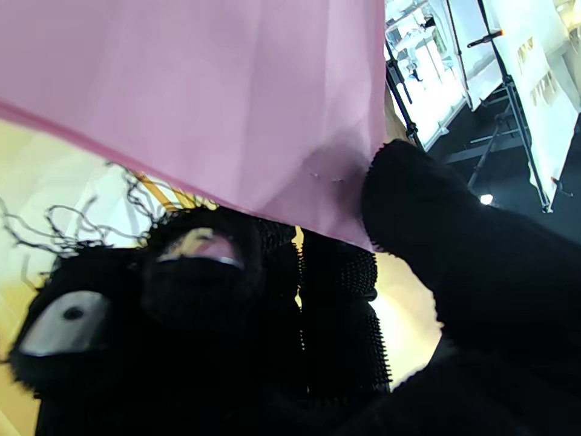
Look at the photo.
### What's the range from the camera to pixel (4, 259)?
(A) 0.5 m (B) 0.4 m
B

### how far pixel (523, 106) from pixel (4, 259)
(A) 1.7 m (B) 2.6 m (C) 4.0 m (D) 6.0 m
A

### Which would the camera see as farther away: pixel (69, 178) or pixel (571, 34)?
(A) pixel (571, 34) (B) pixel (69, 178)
A

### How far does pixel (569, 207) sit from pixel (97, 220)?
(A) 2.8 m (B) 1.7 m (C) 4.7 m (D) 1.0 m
C

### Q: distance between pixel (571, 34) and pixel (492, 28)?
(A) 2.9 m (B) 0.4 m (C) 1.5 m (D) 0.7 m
C

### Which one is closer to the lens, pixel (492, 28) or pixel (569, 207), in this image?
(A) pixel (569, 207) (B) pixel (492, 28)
B

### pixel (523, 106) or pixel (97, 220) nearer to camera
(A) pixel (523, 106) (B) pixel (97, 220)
B

